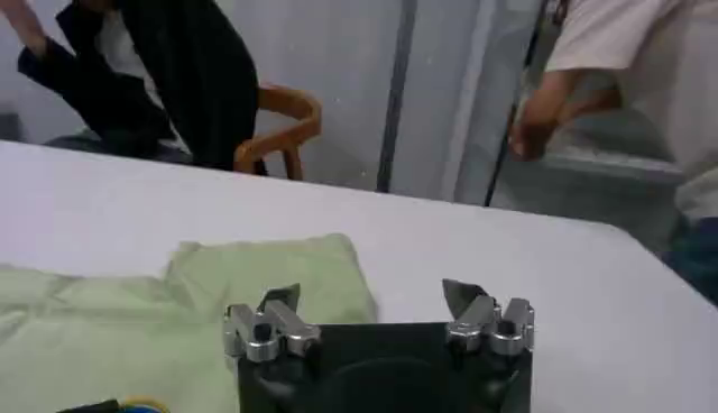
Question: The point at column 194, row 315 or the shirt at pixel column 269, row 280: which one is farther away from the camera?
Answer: The shirt at pixel column 269, row 280

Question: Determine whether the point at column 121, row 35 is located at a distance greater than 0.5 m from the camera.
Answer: Yes

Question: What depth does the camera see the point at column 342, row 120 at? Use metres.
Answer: 1.760 m

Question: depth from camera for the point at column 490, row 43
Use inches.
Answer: 51.3 in

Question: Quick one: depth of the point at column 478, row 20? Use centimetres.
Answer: 149.3 cm

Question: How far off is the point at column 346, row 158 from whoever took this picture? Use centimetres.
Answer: 183.7 cm

